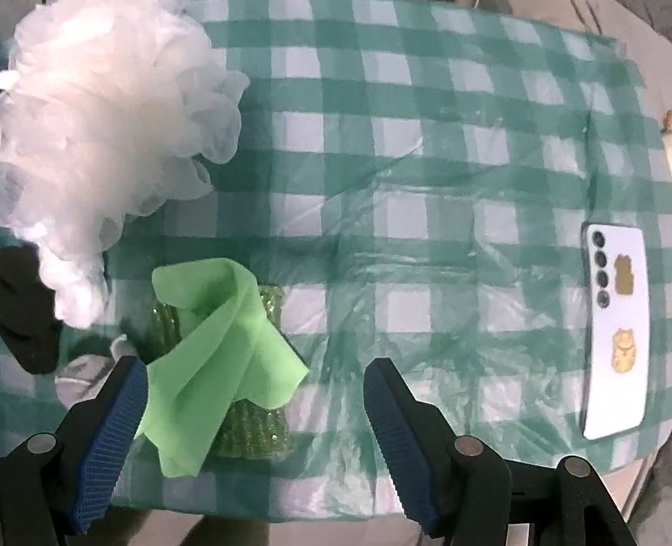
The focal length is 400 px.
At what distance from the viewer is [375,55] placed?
0.266 meters

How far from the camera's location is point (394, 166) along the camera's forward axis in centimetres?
25.6

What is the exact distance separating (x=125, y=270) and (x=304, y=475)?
171mm

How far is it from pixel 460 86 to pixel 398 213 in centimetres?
11.6

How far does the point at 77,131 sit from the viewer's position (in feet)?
0.480

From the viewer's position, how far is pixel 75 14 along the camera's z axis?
0.476 ft

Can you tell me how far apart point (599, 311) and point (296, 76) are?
0.275 meters

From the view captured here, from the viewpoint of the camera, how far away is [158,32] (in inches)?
6.22

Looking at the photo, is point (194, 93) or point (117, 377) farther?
point (194, 93)

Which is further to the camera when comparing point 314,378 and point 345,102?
point 345,102

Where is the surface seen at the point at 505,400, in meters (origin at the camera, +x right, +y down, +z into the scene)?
(0.116, 0.083, 0.243)

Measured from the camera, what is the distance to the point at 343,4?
10.63 inches

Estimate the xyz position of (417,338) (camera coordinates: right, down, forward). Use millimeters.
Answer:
(51, 40, 243)

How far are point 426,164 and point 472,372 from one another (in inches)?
5.37

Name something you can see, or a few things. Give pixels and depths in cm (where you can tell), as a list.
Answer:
- light green cloth (220, 357): 20.4 cm
- green-and-white checked cloth (403, 154): 25.8 cm
- white phone (616, 330)
- large white mesh bath pouf (102, 101)

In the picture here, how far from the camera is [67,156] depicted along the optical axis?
152 mm

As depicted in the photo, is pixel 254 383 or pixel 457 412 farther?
pixel 457 412

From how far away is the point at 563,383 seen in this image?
24.8cm
